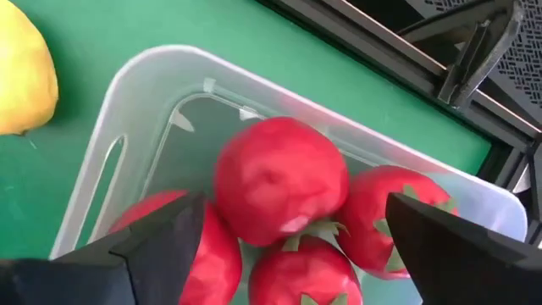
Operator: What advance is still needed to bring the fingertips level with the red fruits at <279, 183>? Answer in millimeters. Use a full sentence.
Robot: In the gripper's forward direction, the gap from the tips to the red fruits at <279, 183> measures 10mm.
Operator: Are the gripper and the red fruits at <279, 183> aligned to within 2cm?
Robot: yes
